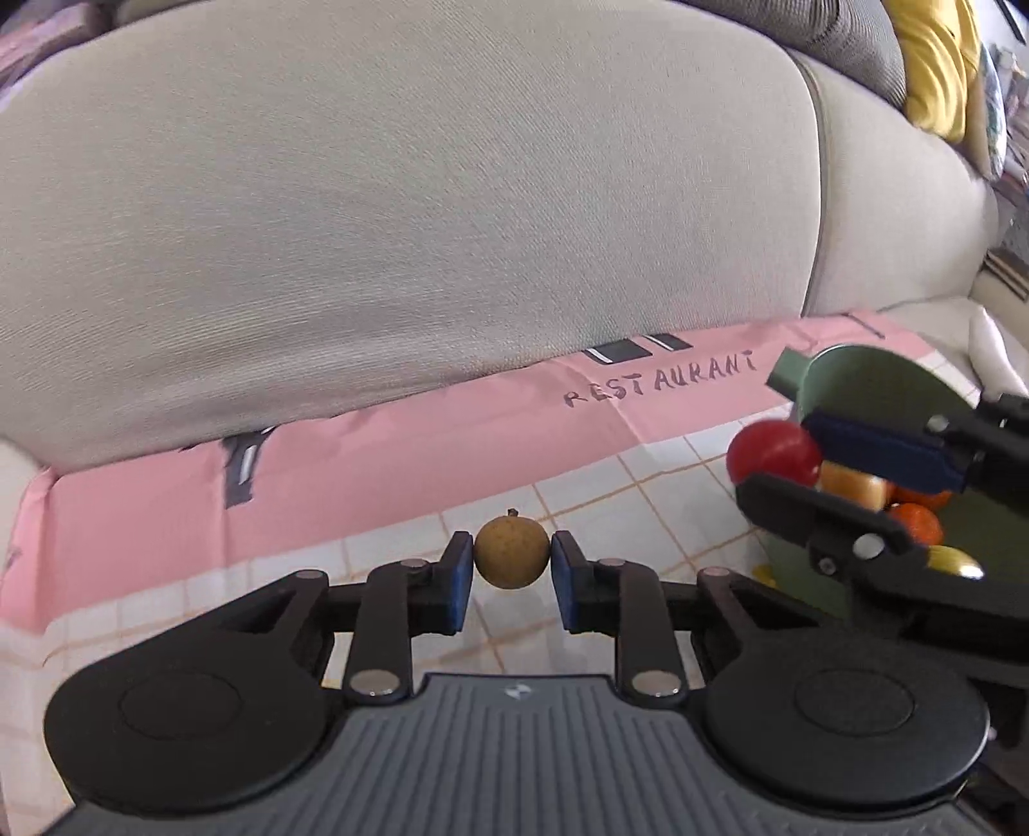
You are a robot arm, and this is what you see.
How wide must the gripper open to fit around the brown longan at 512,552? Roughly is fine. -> about 2 cm
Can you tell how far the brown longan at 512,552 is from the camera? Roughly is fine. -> about 14 cm
